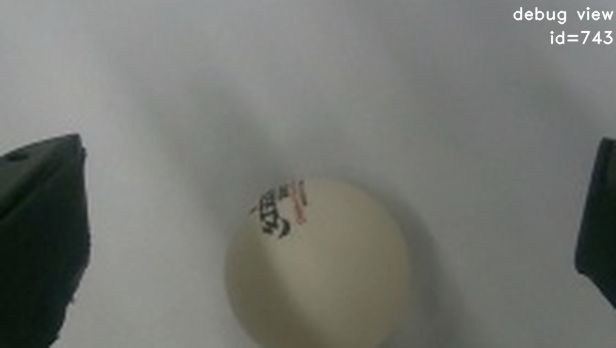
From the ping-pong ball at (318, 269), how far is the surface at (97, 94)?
around 81 millimetres

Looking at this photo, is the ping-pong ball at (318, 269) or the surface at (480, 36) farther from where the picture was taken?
the surface at (480, 36)

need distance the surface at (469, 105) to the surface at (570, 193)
around 34 millimetres

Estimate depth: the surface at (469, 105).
around 156 millimetres

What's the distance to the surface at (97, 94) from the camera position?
around 155 millimetres

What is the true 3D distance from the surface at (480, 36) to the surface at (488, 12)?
around 7 millimetres

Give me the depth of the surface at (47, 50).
around 155 millimetres

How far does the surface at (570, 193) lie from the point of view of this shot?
around 156 millimetres

